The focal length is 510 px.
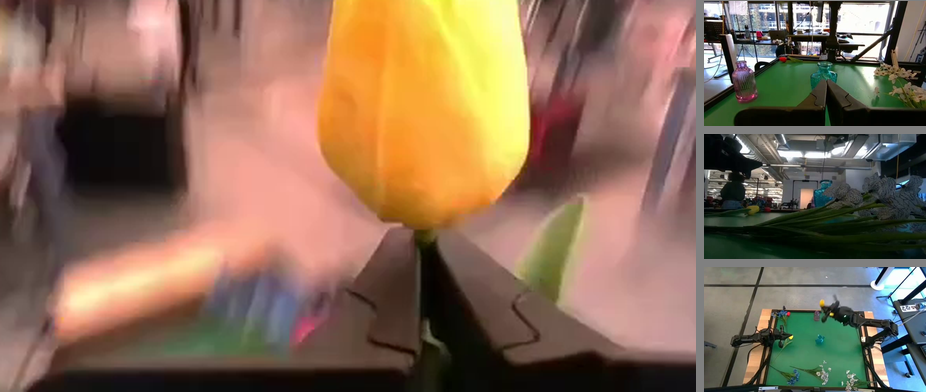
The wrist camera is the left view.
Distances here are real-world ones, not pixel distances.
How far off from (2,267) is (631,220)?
10.062ft

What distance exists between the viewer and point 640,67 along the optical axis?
360.5 cm

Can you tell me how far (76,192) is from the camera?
280.2cm

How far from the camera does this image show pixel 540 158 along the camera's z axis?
350.9 cm

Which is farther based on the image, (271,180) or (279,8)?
(279,8)

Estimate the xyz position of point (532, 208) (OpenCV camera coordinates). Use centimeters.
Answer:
(110.1, 7.2, 300.8)

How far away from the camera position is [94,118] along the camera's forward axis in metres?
2.634

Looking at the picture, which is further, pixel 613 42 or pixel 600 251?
pixel 613 42

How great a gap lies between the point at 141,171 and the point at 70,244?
492mm

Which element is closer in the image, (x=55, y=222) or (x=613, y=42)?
(x=55, y=222)

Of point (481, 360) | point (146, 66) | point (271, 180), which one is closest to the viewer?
point (481, 360)

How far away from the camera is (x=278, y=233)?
267.5 centimetres

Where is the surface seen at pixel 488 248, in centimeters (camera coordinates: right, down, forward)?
(72.0, 26.9, 259.8)

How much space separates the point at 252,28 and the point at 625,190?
346.8 cm

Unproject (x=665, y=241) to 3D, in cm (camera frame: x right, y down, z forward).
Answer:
(171.1, 24.3, 269.0)

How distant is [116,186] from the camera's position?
9.110 ft

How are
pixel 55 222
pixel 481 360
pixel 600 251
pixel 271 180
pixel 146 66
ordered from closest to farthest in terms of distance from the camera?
pixel 481 360 < pixel 55 222 < pixel 600 251 < pixel 271 180 < pixel 146 66

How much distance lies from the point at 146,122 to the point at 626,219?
8.900ft

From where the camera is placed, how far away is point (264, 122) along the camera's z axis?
4.280 metres

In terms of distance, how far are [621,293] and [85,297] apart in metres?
2.248

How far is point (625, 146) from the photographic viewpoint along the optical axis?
384.9cm

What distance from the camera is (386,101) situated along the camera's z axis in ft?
0.282

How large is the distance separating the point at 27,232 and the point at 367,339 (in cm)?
247.7
